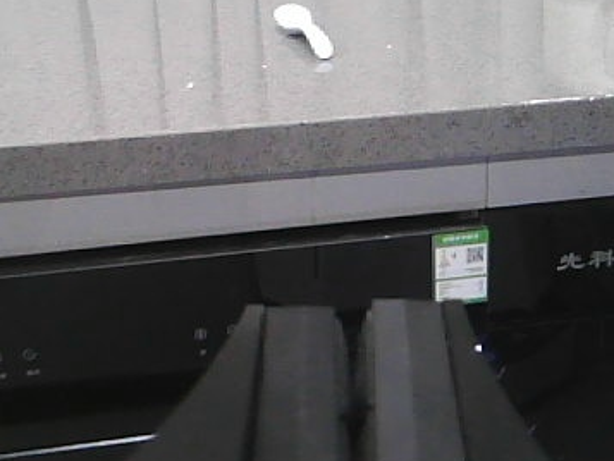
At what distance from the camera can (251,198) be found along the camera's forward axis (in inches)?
25.54

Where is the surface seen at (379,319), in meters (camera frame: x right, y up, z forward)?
(0.009, -0.011, 0.110)

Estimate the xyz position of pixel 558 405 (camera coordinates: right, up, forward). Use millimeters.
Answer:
(221, -153, 759)

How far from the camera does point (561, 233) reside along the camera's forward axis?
2.247 ft

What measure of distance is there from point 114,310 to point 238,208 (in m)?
0.122

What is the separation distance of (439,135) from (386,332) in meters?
0.538

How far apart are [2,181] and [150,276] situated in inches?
4.97

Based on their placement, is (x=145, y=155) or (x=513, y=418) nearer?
(x=513, y=418)

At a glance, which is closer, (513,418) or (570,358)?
(513,418)

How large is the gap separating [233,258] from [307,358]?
0.557 m

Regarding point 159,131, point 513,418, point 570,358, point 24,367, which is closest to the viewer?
point 513,418

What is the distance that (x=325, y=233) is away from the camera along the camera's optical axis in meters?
0.664

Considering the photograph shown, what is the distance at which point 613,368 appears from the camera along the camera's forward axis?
748mm

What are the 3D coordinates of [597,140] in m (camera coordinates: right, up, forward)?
(0.224, 0.069, 0.643)

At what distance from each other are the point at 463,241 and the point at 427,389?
58.3cm

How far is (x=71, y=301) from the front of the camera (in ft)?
2.164

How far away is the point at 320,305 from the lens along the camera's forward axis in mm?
680

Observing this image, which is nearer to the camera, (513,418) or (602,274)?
(513,418)

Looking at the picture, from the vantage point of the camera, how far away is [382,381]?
9.8 centimetres

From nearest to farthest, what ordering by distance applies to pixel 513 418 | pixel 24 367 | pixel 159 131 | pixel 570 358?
1. pixel 513 418
2. pixel 159 131
3. pixel 24 367
4. pixel 570 358

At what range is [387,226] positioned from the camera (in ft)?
2.184

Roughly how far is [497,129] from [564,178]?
7.5 cm

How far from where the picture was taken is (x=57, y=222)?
643 mm
